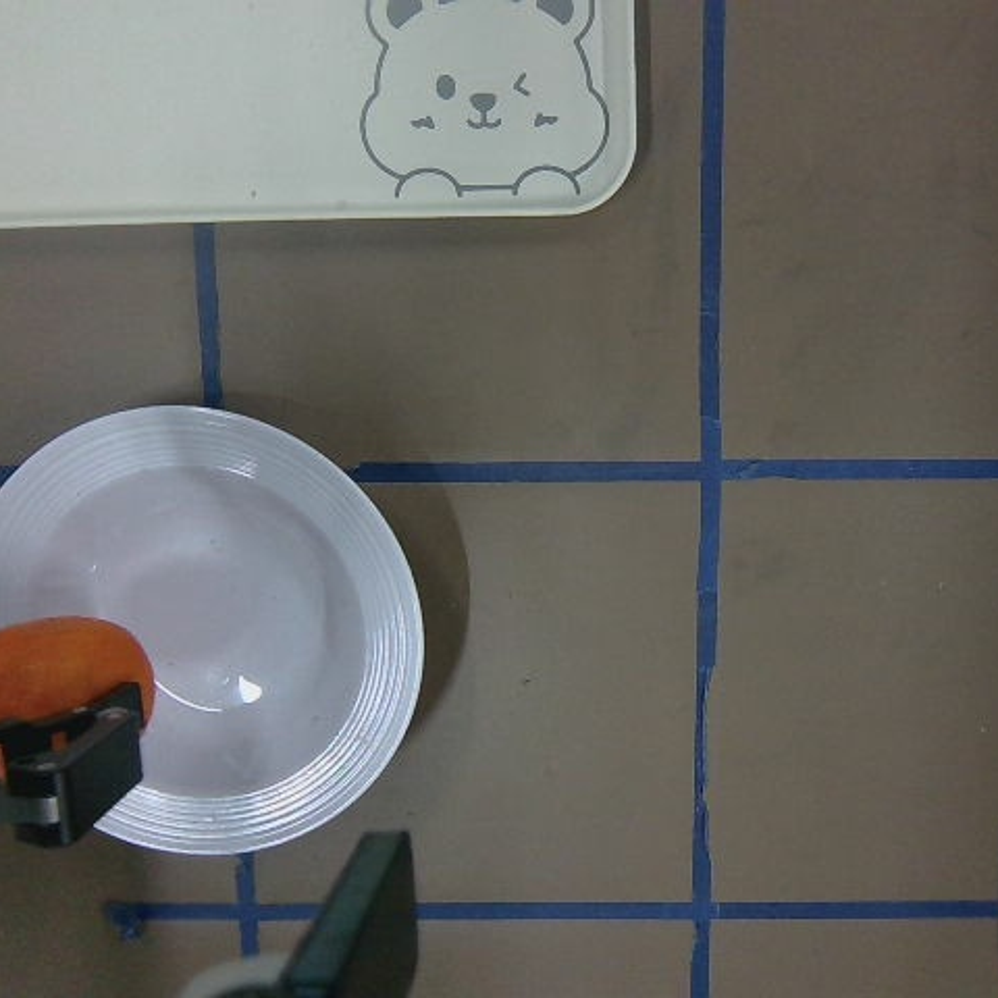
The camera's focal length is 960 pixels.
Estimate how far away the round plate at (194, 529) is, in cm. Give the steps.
Actual size: about 22.3 cm
Opposite edges: (67, 432), (340, 810)
Size in pixels = sqrt((340 - 67)^2 + (810 - 432)^2) = 466 px
Depth = focal length * actual size / size in pixels = 960 * 22.3 / 466 = 45.9 cm
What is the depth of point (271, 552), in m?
0.479
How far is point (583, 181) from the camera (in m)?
0.453
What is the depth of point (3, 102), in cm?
44.8
